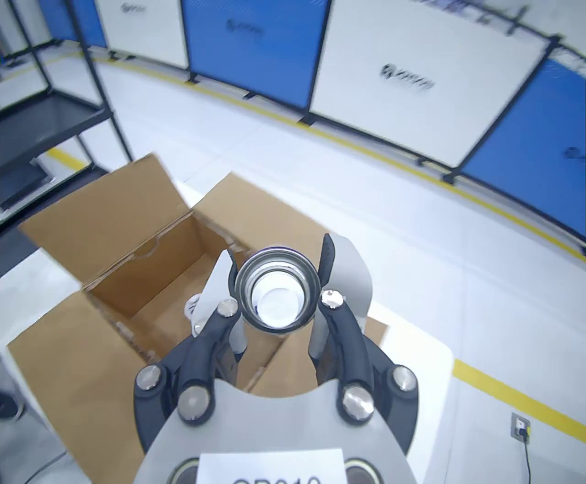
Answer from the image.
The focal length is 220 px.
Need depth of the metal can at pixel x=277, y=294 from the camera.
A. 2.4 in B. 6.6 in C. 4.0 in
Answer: C. 4.0 in
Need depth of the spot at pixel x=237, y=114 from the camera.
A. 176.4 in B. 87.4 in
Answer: B. 87.4 in
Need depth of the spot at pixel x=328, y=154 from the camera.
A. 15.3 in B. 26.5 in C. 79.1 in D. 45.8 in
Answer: C. 79.1 in
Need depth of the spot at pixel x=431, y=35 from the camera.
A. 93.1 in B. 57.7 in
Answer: B. 57.7 in
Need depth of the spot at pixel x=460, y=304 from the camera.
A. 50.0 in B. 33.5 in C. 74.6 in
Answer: A. 50.0 in
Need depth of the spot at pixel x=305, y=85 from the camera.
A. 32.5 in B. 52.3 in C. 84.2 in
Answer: C. 84.2 in
